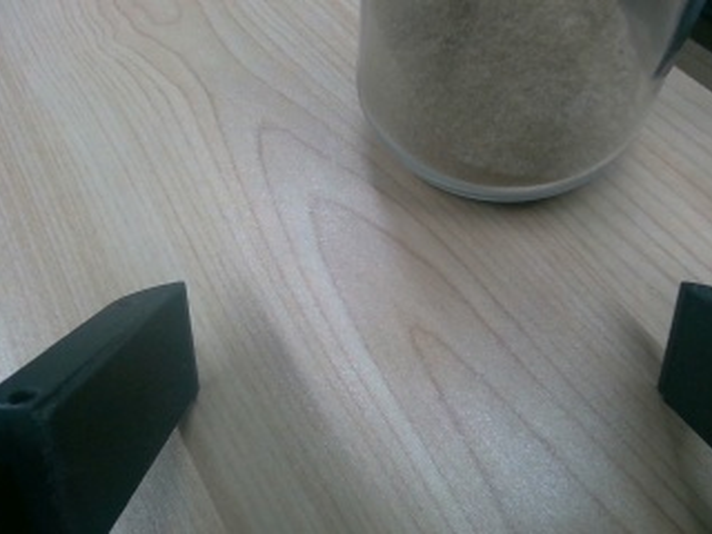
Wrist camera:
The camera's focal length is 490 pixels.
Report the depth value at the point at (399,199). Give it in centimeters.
12.4 centimeters.
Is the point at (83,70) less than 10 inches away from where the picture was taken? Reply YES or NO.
YES.
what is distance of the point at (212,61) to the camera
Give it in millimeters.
Its depth is about 151 millimeters.
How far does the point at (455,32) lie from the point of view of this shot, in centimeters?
8.4 centimeters from the camera.
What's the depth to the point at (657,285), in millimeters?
Somewhere near 108 millimeters.
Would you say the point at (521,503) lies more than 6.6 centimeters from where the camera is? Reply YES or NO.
YES.
